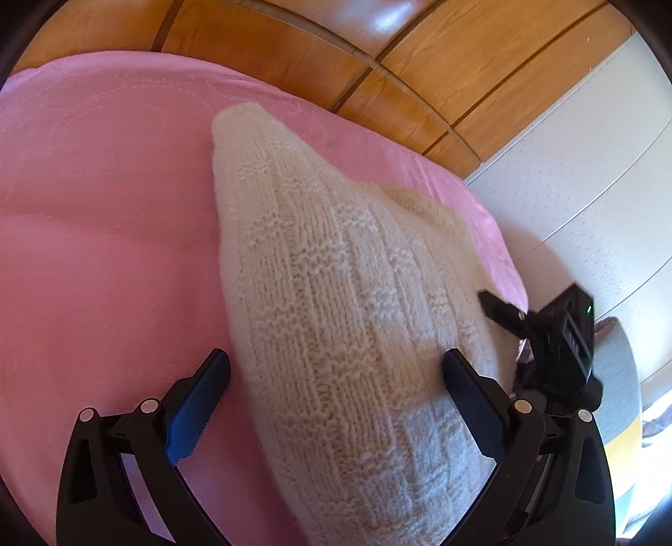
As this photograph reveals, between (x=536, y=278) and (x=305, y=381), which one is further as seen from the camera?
(x=536, y=278)

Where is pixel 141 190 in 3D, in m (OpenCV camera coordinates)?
(-0.125, -0.059, 0.124)

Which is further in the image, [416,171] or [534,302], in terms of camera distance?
[534,302]

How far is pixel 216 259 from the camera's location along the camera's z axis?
13.7 centimetres

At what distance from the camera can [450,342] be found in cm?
12.2

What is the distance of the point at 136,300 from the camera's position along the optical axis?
99 millimetres

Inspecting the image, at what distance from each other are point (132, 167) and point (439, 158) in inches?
35.63

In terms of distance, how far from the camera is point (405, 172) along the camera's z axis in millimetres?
474

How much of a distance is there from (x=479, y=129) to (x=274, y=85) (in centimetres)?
69.4

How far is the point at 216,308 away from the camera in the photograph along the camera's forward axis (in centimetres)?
12.5

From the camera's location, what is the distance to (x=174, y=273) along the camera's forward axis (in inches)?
4.68

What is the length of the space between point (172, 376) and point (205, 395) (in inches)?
1.04

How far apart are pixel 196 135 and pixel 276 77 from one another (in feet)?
1.043

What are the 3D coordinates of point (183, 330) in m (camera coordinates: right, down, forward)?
(-0.074, 0.024, 0.109)

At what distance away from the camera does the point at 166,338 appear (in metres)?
0.102

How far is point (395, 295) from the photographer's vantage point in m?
0.117

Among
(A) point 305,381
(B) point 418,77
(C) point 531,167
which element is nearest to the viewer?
(A) point 305,381
